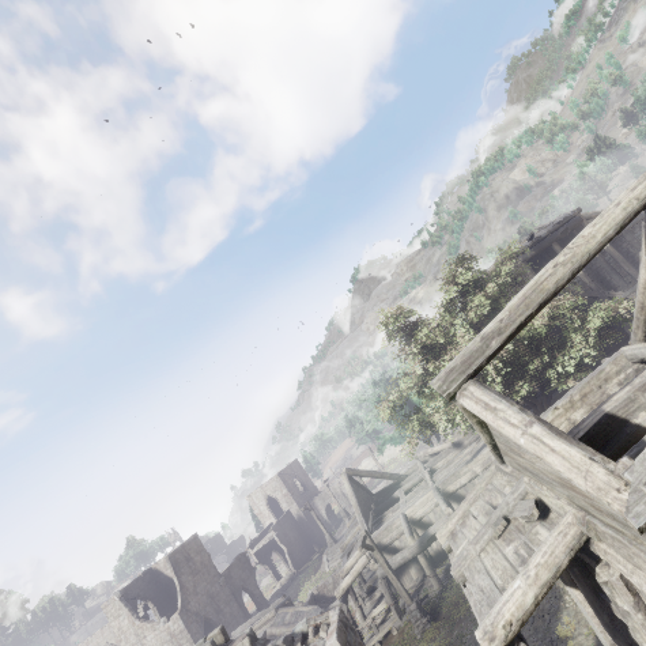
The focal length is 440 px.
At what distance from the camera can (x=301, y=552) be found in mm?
55508

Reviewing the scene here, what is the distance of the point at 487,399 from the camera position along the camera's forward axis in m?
6.21

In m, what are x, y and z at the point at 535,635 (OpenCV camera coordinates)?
(7.06, 10.24, 14.25)

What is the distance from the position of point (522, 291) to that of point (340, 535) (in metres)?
44.5

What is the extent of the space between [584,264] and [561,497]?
385 cm

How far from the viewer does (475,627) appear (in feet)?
55.1

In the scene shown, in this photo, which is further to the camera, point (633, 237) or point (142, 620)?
point (142, 620)

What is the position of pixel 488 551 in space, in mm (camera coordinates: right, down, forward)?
(3225, 4348, 8286)

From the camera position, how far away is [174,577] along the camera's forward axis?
39.2m

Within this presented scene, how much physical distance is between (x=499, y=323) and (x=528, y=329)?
10.5m

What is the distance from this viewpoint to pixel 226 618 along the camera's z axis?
4033 cm

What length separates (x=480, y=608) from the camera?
24.9ft

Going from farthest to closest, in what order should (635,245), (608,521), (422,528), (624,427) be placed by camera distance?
(635,245) → (422,528) → (624,427) → (608,521)

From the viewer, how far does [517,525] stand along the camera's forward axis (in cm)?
805

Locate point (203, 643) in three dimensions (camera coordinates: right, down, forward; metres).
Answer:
(-2.82, 7.82, 11.53)

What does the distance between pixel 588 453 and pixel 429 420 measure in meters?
17.3

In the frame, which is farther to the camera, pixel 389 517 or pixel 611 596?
pixel 389 517

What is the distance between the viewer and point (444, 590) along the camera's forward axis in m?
20.7

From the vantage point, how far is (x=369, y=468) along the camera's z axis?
251ft

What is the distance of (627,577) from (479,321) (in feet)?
48.8

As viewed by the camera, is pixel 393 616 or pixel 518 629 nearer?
pixel 518 629

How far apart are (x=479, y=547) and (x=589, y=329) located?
11.6 m

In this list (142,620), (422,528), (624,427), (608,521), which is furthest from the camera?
(142,620)
